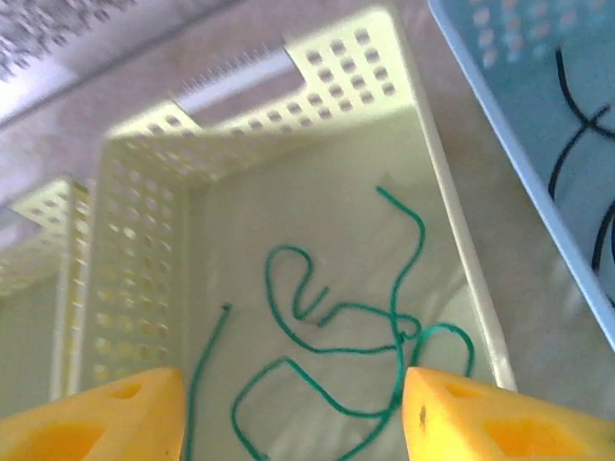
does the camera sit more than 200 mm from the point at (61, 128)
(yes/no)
yes
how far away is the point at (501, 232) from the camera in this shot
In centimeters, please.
Its depth is about 25.9 cm.
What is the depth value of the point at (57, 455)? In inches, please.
2.8 in.
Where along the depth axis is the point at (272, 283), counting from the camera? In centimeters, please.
30.9 cm, roughly.
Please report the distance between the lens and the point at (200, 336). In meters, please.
It's about 0.319 m away.
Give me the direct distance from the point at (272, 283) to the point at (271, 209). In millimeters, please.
approx 53 mm
